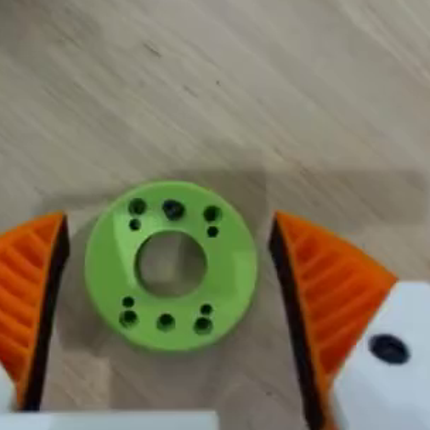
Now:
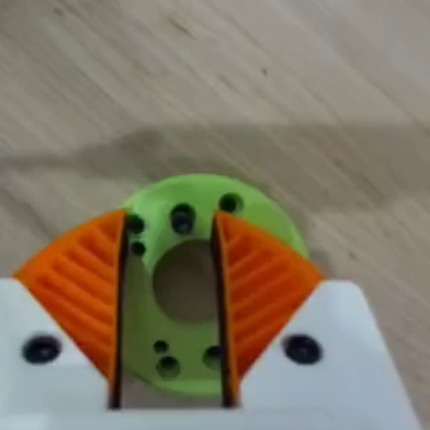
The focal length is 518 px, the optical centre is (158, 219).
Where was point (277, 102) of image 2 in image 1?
[229, 106]
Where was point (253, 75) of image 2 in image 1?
[210, 86]
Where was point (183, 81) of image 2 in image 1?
[156, 91]
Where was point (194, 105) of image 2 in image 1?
[165, 109]
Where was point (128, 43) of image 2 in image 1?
[113, 63]
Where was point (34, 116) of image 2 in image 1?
[42, 120]
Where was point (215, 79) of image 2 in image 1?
[181, 89]
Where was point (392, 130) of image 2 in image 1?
[317, 125]
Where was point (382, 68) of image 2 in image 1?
[307, 78]
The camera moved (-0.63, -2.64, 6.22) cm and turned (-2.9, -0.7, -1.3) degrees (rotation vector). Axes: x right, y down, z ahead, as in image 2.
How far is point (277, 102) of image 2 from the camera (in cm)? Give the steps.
In image 1: (229, 106)
Lens distortion: small
Without the rotation = (229, 106) rotated by (2.9, 0.7, 1.3) degrees = (239, 80)
Disparity in x = 239 - 277 = -38 px
Pixels from centre = 239 - 158 = 81 px
Depth = (focal length * move right - pixels from centre * move ahead) / disparity = (518 * (-0.63) - 81 * 6.22) / (-38) = (-326.34 - 503.82) / (-38) = -830.16 / (-38) = 21.8 cm
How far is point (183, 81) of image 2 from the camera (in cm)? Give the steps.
In image 1: (156, 91)
Lens distortion: small
Without the rotation = (156, 91) rotated by (2.9, 0.7, 1.3) degrees = (166, 63)
Disparity in y = 63 - 81 = -18 px
Pixels from centre = 63 - 219 = -156 px
Depth = (focal length * move down - pixels from centre * move ahead) / disparity = (518 * (-2.64) - (-156) * 6.22) / (-18) = (-1367.52 - (-970.32)) / (-18) = -397.2 / (-18) = 22.1 cm
